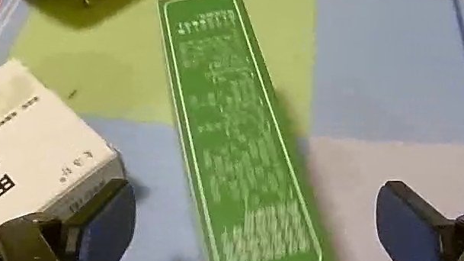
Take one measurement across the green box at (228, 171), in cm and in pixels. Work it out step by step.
Real size: about 2.9 cm
Endpoints: (189, 179), (298, 157)
Size in pixels = sqrt((298 - 189)^2 + (179 - 157)^2) = 111 px
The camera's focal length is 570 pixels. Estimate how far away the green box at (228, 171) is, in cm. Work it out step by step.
Distance from the camera = focal length * real size / size in pixels = 570 * 2.9 / 111 = 14.9 cm
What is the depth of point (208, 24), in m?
0.185
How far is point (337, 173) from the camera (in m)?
0.217
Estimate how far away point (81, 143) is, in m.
0.188
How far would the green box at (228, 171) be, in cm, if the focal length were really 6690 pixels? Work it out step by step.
Distance from the camera = focal length * real size / size in pixels = 6690 * 2.9 / 111 = 174.8 cm
